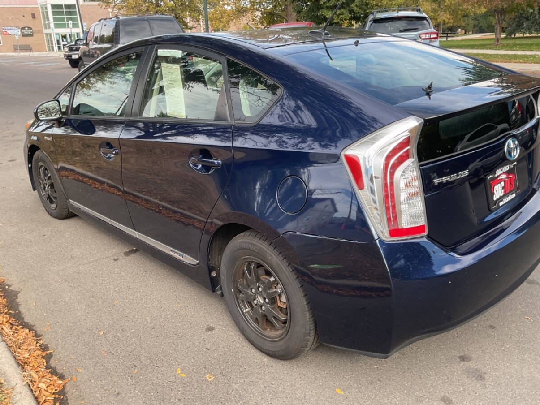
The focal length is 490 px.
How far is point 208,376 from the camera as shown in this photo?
2.60 metres

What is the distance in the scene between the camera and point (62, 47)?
77.2 meters

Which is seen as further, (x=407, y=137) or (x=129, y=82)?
(x=129, y=82)

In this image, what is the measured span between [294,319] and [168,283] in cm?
145

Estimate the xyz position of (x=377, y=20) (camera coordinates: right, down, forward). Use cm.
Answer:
(294, -499, 1345)

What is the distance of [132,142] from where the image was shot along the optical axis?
126 inches

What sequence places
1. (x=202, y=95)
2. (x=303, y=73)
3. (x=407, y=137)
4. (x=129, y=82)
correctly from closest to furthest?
(x=407, y=137) < (x=303, y=73) < (x=202, y=95) < (x=129, y=82)

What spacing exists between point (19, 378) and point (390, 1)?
2739 cm

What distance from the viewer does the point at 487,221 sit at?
2.33 meters

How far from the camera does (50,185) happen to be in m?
4.74

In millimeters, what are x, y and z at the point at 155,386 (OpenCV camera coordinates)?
(-589, 946, 2549)

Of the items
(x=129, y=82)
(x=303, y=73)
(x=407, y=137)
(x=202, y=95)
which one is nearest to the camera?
(x=407, y=137)

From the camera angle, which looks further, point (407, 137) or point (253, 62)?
point (253, 62)

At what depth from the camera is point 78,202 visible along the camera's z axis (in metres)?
4.23

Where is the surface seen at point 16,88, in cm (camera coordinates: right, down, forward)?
(-920, -416, 1800)

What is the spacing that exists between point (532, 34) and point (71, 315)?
51514 mm

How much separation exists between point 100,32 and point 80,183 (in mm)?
14024

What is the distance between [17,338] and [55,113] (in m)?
2.00

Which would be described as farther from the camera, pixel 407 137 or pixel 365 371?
pixel 365 371

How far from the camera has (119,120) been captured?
3406 mm

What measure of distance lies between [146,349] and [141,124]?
1.40 m

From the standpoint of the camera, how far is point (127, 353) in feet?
9.26

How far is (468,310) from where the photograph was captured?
2218mm
